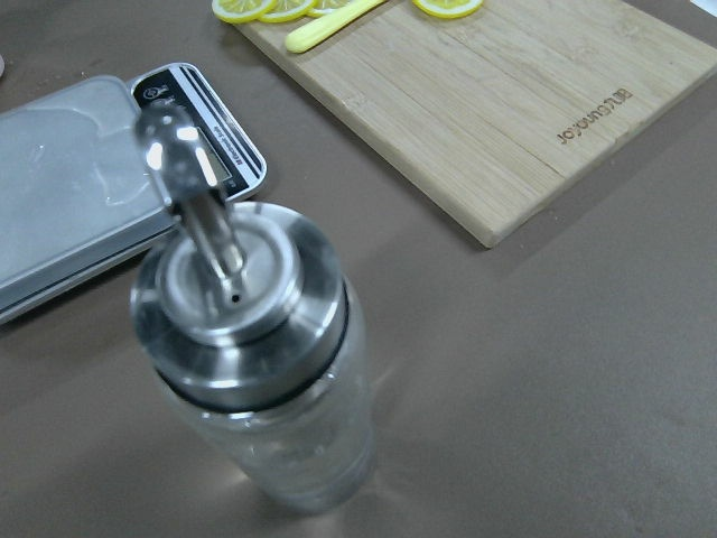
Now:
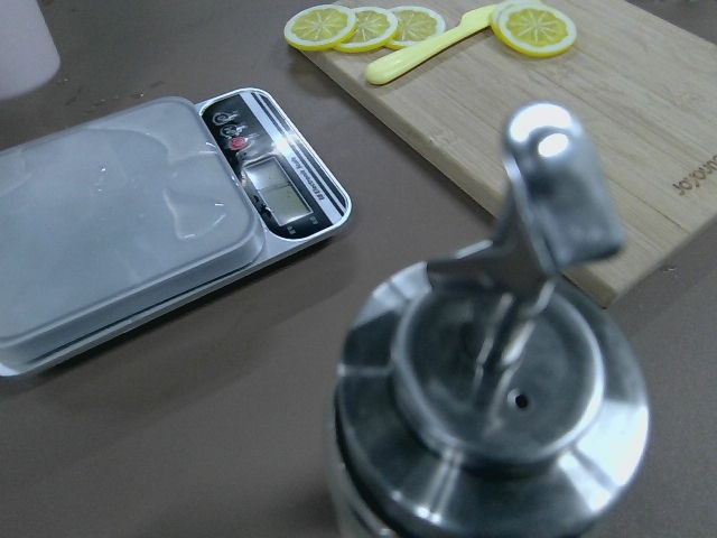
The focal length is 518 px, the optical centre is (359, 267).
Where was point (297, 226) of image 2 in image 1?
[218, 190]
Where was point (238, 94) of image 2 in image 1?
[167, 69]
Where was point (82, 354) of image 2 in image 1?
[33, 312]
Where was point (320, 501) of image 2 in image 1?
hidden
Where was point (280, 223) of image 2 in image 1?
hidden
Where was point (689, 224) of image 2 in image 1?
[566, 170]
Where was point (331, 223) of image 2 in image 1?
[247, 186]
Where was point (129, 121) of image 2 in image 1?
[64, 101]
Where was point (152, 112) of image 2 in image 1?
[85, 91]
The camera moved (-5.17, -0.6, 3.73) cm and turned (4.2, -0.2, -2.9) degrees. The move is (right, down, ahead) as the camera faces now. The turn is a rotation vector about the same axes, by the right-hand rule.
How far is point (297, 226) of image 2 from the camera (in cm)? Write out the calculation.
Match in image 1: (218, 190)
Lens distortion: small
Corrected for the turn = (218, 190) rotated by (-4.2, 0.2, 2.9) degrees = (224, 222)
Parallax in x = 224 − 297 = -73 px
Pixels from centre = 224 − 359 = -135 px
Depth = (focal length × move right − pixels from centre × move ahead) / parallax = (518 × (-5.17) − (-135) × 3.73) / (-73) = (-2678.06 − (-503.55)) / (-73) = -2174.51 / (-73) = 29.8 cm
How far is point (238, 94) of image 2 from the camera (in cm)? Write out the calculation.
Match in image 1: (167, 69)
Lens distortion: small
Corrected for the turn = (167, 69) rotated by (-4.2, 0.2, 2.9) degrees = (183, 103)
Parallax in x = 183 − 238 = -55 px
Pixels from centre = 183 − 359 = -176 px
Depth = (focal length × move right − pixels from centre × move ahead) / parallax = (518 × (-5.17) − (-176) × 3.73) / (-55) = (-2678.06 − (-656.48)) / (-55) = -2021.58 / (-55) = 36.8 cm
